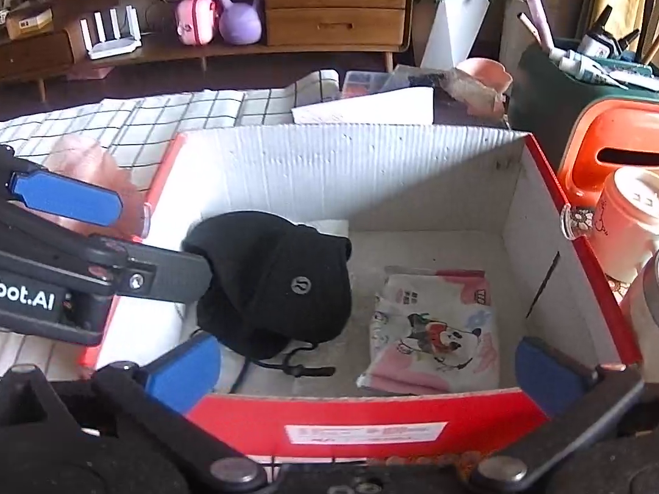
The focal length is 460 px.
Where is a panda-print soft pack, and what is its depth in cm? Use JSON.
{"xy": [435, 330], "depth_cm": 27.9}
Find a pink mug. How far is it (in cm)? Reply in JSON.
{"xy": [642, 208], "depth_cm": 31.3}
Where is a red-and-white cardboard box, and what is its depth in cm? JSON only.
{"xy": [344, 177], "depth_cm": 35.1}
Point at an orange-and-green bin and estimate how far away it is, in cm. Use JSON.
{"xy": [624, 147], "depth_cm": 36.1}
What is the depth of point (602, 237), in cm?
34.5
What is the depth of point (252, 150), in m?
0.33
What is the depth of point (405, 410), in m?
0.18
